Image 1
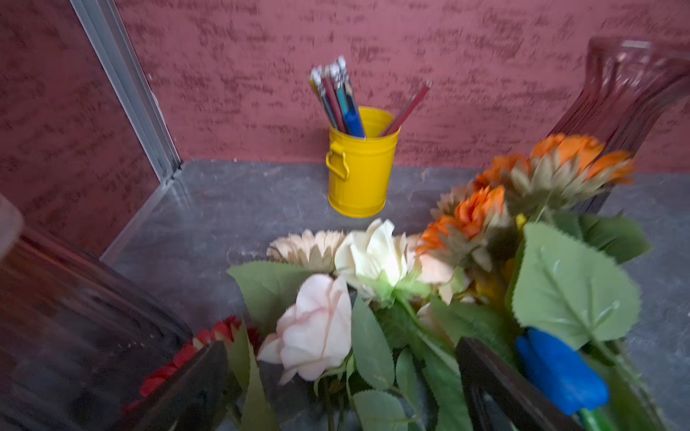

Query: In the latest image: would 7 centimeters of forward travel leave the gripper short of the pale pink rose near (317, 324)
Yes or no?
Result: no
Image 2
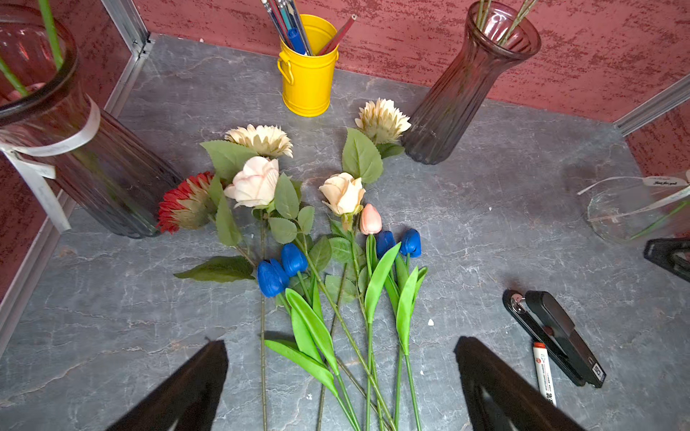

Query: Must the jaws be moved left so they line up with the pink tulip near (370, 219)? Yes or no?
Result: no
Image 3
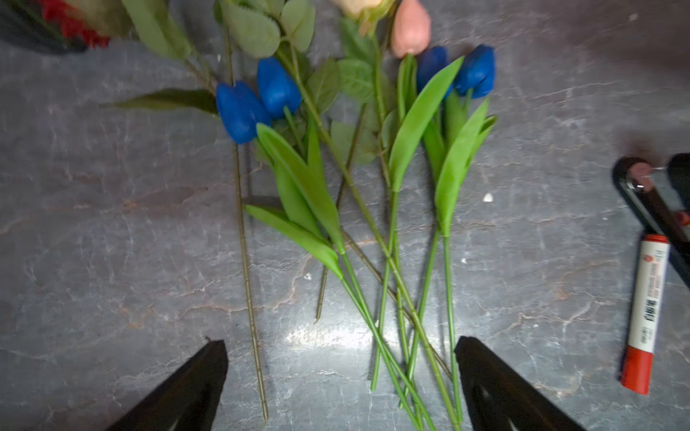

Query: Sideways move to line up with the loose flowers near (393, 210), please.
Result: right by 4.7 centimeters
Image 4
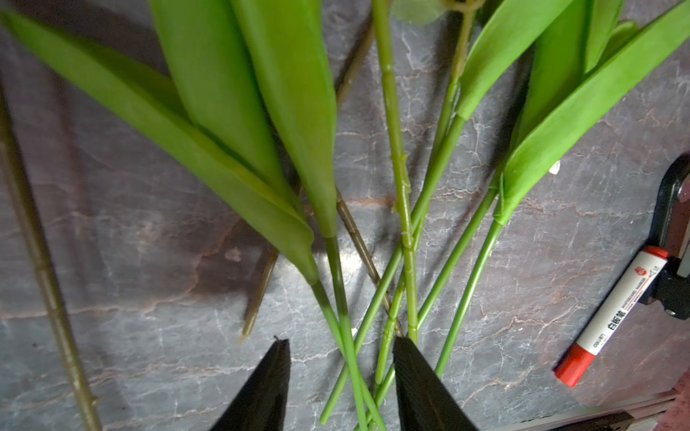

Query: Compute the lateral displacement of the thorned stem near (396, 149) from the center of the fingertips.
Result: right by 2.0 centimeters
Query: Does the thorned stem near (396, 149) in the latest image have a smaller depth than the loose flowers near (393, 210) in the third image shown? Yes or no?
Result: yes
